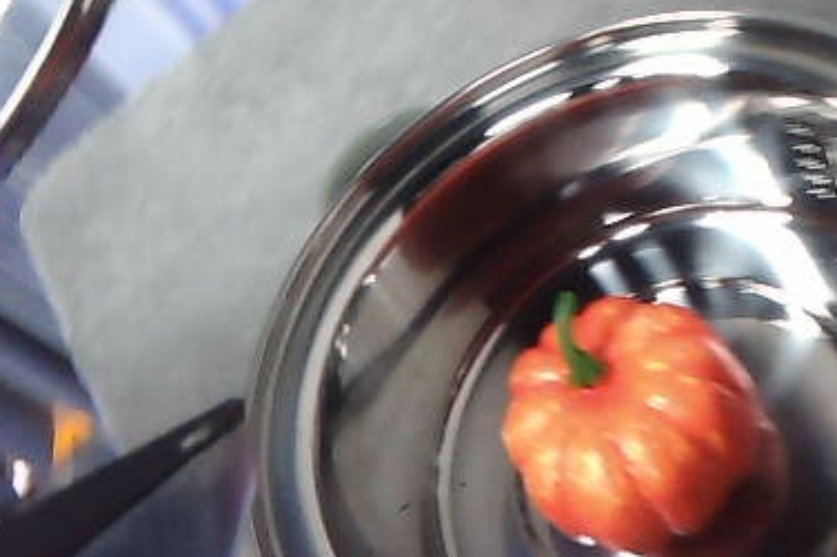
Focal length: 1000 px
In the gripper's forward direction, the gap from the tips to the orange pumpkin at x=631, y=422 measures 14 cm.
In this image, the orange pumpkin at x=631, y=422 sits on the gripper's right.
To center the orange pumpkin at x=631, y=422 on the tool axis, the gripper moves 2 cm right and 9 cm down.
